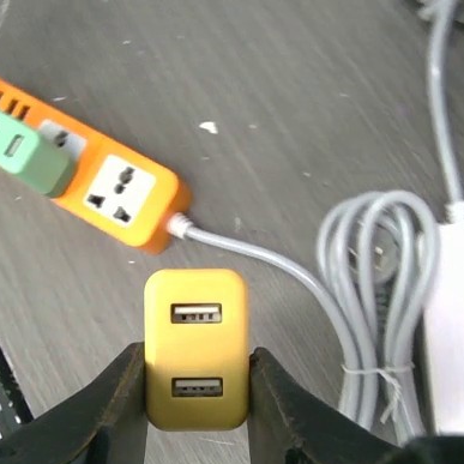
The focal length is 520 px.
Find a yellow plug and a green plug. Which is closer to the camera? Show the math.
Yellow plug: pixel (193, 299), depth ≈ 12.4 cm
Green plug: pixel (10, 144), depth ≈ 26.4 cm
Depths: 12.4 < 26.4
Closer to the camera: yellow plug
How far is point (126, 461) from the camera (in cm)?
9.9
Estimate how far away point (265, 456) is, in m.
0.093
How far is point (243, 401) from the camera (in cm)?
12.6
